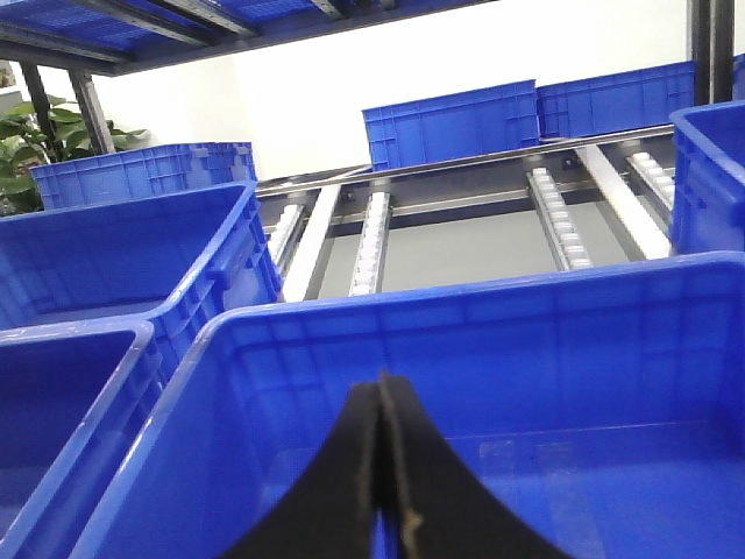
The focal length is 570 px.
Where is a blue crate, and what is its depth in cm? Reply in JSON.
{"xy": [482, 121], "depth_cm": 132.3}
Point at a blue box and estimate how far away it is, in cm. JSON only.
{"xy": [640, 98], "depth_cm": 152.6}
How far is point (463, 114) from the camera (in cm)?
131.9
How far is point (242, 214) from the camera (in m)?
0.682
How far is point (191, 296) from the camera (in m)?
0.539
